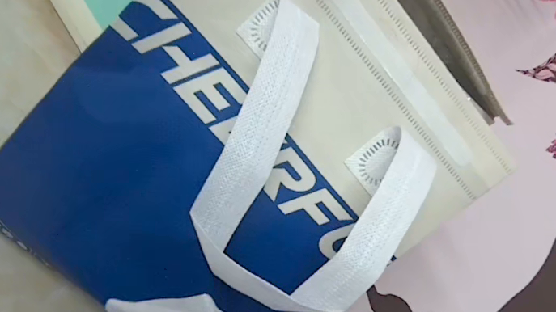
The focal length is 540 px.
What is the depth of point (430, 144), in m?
0.284
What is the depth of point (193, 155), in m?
0.289
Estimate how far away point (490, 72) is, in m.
0.517
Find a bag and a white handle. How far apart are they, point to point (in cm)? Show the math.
Bag: pixel (258, 132), depth ≈ 25.2 cm
White handle: pixel (333, 287), depth ≈ 27.5 cm
Gap across the image ≈ 7.9 cm
Depth gap = 27.5 - 25.2 = 2.3 cm
Straight-line distance = √(gap across the image² + depth gap²) = √(7.9² + 2.3²) = 8.2 cm
